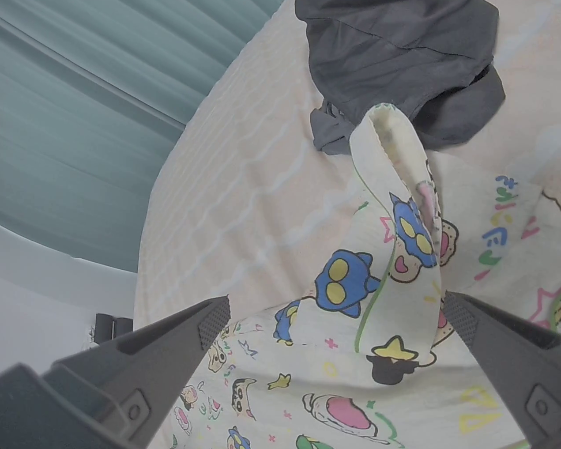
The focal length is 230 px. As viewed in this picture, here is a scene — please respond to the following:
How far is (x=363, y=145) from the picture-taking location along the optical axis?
0.109m

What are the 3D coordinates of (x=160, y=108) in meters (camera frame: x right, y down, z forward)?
(-0.713, -0.620, 1.155)

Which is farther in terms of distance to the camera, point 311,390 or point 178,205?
point 178,205

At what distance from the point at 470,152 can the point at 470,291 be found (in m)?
0.085

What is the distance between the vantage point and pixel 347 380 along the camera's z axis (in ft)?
0.401

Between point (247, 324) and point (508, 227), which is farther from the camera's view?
point (247, 324)

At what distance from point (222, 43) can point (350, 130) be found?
121.0 centimetres

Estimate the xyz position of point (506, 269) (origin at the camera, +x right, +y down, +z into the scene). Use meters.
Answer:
(0.096, 0.025, 0.070)

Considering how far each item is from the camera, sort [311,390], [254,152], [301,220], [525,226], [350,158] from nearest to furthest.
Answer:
[525,226], [311,390], [350,158], [301,220], [254,152]

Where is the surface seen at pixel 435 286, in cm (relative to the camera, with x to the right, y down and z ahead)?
(7.4, 3.3, 9.5)

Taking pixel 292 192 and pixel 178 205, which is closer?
pixel 292 192

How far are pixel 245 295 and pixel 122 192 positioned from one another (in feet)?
5.661

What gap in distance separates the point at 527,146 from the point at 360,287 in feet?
0.433

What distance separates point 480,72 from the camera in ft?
0.301

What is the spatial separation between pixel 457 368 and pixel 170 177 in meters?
0.973

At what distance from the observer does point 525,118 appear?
0.077 m

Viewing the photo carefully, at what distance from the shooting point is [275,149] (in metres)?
0.286

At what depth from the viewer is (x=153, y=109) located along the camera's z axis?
1.149 m

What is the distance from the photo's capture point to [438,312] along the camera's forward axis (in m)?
0.092

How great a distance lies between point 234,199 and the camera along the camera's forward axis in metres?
0.340

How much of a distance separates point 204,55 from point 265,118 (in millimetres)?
1027

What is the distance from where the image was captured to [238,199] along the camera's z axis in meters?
0.328

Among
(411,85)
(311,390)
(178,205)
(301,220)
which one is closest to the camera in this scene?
(411,85)
